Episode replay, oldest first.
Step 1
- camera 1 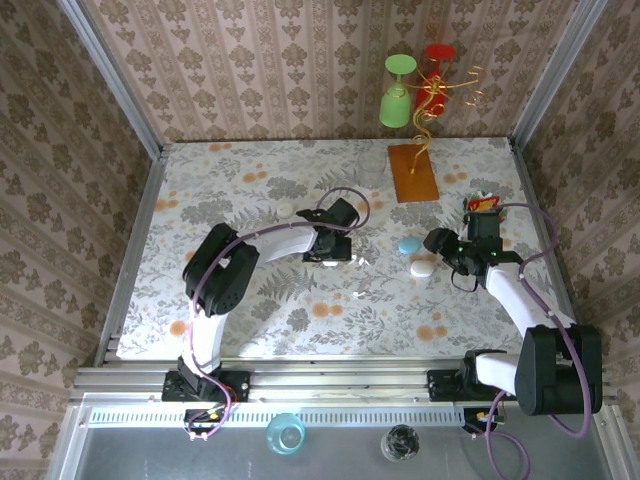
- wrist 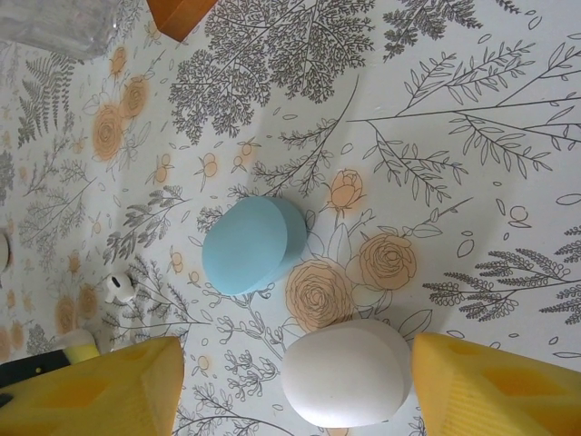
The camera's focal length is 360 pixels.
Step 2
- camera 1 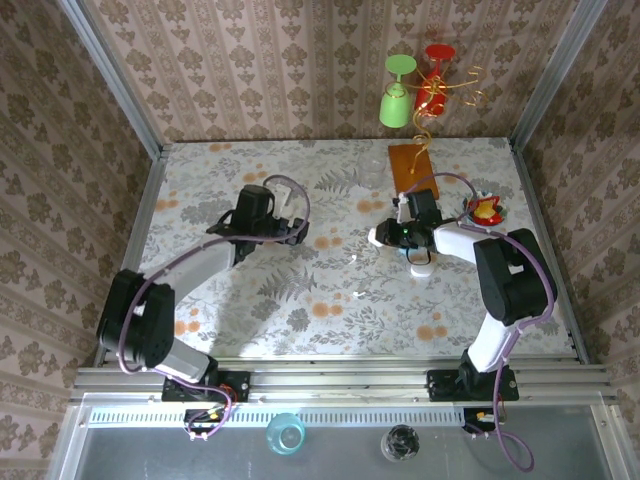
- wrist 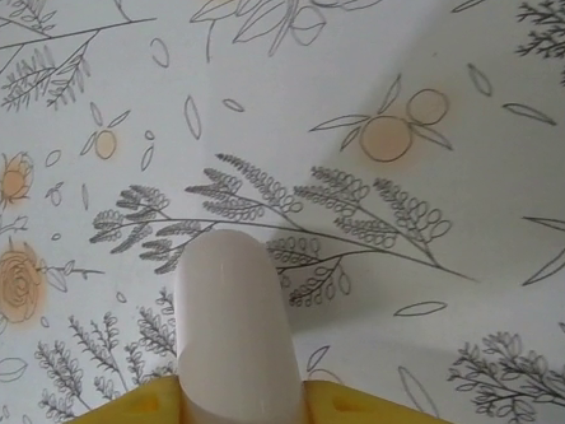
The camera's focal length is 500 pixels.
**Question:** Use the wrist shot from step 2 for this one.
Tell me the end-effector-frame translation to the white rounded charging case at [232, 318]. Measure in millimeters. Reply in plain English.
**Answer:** The white rounded charging case at [232, 318] is 3 mm left, 17 mm up and 5 mm forward.

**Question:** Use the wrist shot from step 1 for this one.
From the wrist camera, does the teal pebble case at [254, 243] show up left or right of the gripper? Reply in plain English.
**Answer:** Going by the photo, left.

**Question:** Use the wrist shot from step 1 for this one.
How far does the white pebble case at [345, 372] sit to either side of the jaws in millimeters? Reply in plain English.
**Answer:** Roughly 21 mm right.

